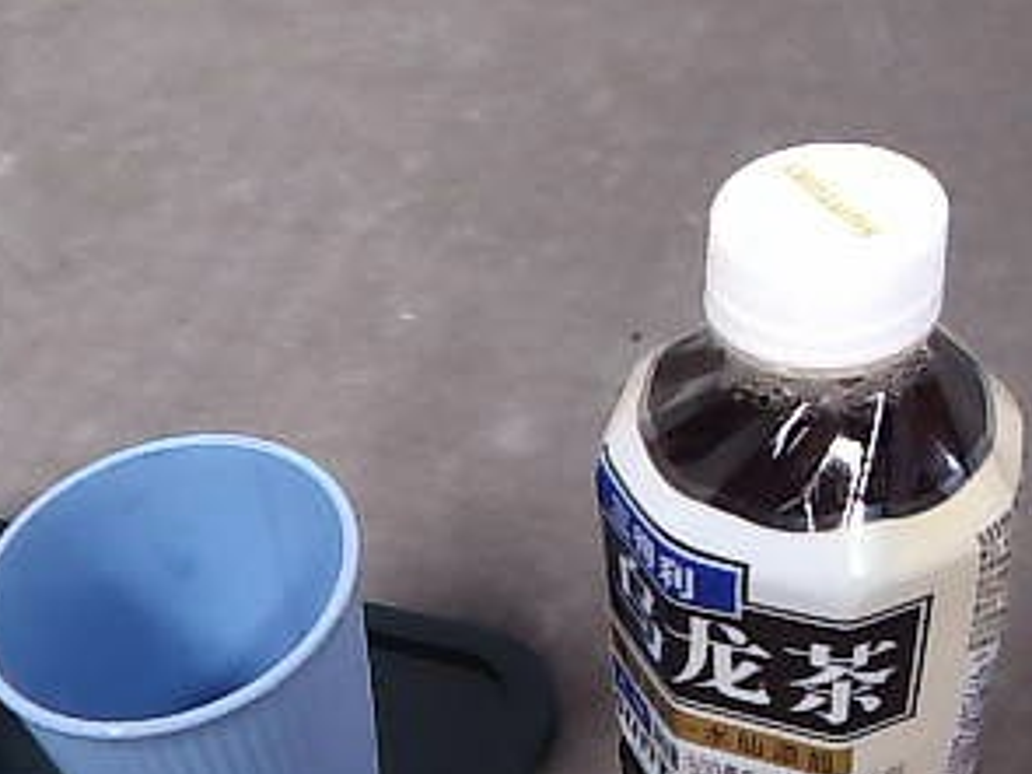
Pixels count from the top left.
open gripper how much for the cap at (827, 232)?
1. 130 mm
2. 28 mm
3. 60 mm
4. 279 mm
2.
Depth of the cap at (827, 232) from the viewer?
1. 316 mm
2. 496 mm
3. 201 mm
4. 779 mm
3.
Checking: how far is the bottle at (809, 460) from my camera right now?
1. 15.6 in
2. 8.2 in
2.
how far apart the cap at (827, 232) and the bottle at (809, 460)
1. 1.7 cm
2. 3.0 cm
2.
